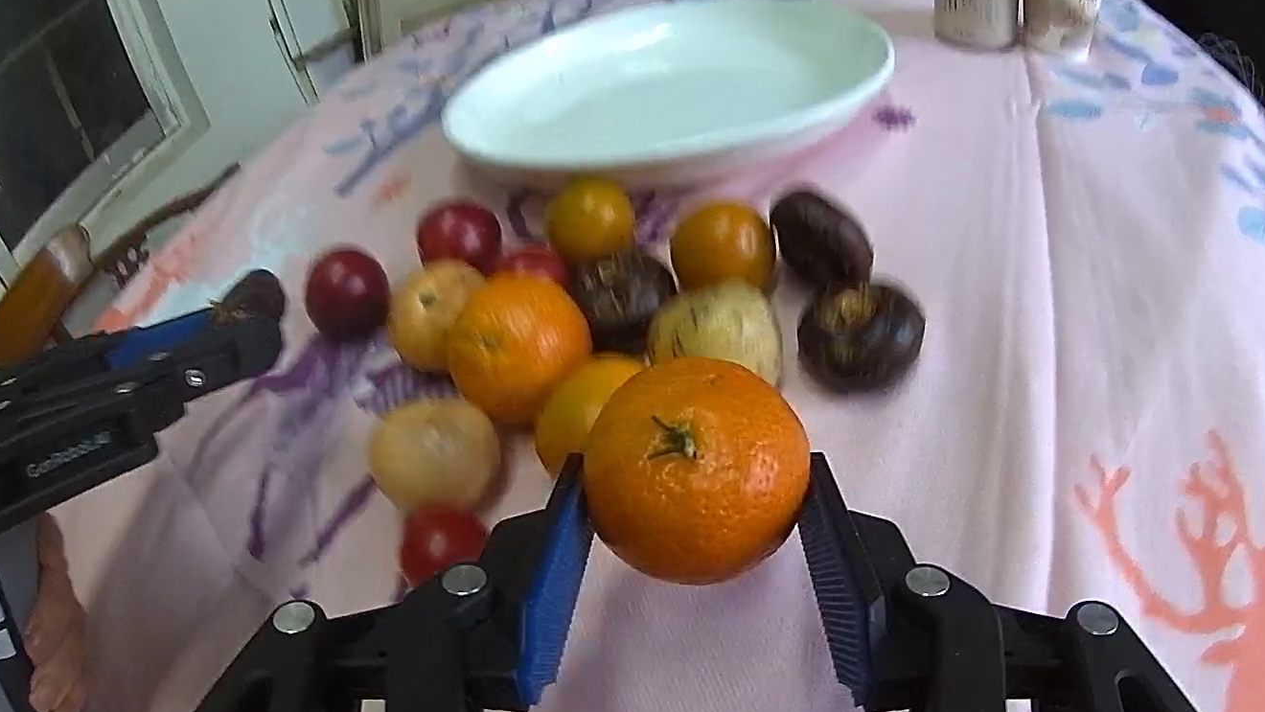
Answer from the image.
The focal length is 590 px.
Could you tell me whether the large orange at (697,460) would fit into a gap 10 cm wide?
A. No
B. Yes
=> B
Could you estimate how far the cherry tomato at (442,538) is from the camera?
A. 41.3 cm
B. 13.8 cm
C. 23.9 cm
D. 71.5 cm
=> B
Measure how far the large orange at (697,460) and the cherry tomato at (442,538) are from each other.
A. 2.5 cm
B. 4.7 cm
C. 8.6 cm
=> C
